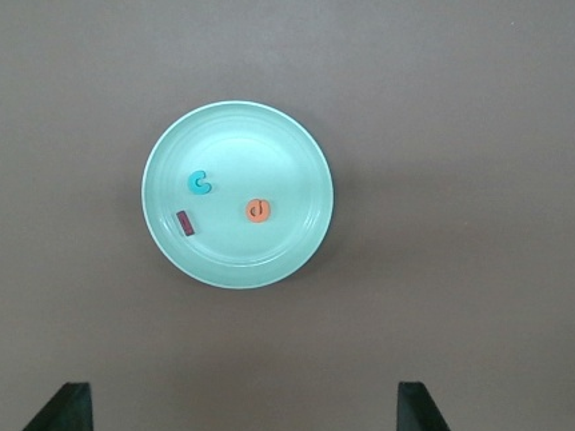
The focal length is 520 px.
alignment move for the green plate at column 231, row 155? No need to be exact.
4 cm left; 7 cm up

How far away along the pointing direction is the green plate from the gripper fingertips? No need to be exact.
39 cm

